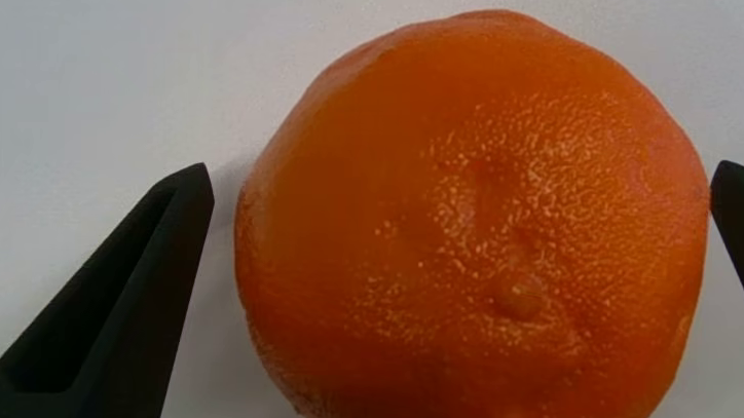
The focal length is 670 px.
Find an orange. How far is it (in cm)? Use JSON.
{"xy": [472, 205], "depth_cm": 7.7}
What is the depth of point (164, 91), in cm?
14.2
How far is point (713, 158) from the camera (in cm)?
16.3
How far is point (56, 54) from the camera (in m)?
0.138
